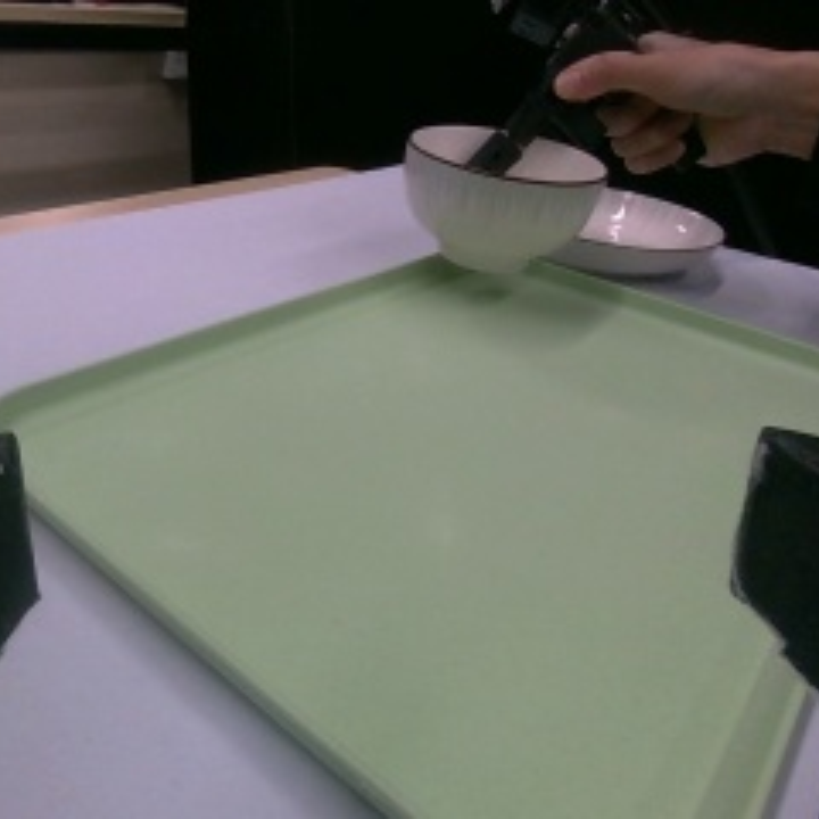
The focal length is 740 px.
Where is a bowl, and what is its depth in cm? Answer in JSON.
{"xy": [499, 220], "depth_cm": 40.2}
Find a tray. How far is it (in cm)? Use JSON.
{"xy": [404, 482], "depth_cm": 28.0}
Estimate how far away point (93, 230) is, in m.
0.513
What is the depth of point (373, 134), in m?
1.095
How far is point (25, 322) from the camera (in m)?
0.378
